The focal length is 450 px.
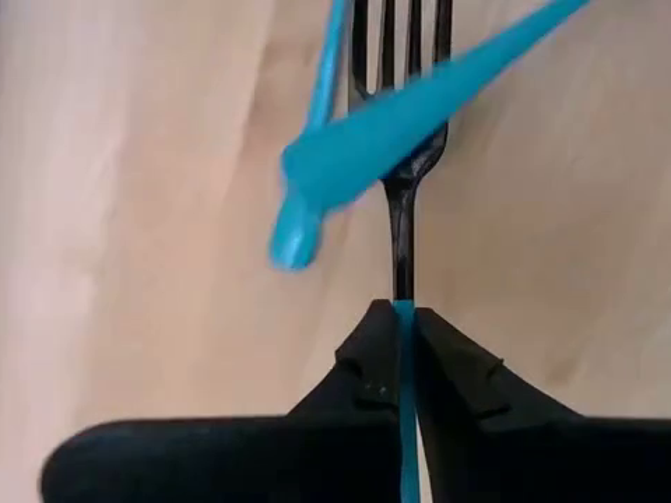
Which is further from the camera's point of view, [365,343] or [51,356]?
[51,356]

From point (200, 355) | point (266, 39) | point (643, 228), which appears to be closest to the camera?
point (643, 228)

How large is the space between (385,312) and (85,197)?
0.141 meters

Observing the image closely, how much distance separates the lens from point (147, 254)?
184 millimetres

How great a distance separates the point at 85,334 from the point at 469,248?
0.529ft

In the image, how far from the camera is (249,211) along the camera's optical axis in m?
0.170

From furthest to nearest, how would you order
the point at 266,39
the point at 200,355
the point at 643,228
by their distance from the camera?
the point at 200,355
the point at 266,39
the point at 643,228

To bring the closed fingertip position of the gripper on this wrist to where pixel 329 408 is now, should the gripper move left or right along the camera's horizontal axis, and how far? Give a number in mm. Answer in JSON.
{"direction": "left", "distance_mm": 19}

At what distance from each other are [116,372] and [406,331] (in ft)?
0.497

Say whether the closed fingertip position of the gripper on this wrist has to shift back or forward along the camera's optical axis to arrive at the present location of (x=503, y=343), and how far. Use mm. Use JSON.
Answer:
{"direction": "forward", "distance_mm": 46}

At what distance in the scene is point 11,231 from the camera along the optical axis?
0.197 meters

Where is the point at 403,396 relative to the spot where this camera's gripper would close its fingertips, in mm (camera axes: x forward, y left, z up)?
(-18, 5, -9)

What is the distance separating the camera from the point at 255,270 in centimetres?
17.3

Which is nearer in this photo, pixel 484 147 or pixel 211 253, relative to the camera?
pixel 484 147

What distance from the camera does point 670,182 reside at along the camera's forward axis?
133mm

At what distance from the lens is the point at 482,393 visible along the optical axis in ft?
0.214

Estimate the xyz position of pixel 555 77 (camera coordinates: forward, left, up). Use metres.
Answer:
(0.137, -0.069, 0.055)

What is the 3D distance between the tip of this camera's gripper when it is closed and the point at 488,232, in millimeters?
60

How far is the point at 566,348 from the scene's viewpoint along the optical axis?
150mm

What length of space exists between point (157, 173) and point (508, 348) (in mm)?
144

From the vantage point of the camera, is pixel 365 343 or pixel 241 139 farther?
pixel 241 139

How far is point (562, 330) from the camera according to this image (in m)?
0.149

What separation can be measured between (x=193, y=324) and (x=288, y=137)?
0.272ft

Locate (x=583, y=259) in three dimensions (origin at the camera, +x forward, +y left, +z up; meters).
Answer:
(0.144, -0.082, -0.003)

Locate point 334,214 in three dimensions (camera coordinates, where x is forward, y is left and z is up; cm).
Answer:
(16.0, 0.0, 1.3)

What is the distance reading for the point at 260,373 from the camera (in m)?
0.180

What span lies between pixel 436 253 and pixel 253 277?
0.069 metres
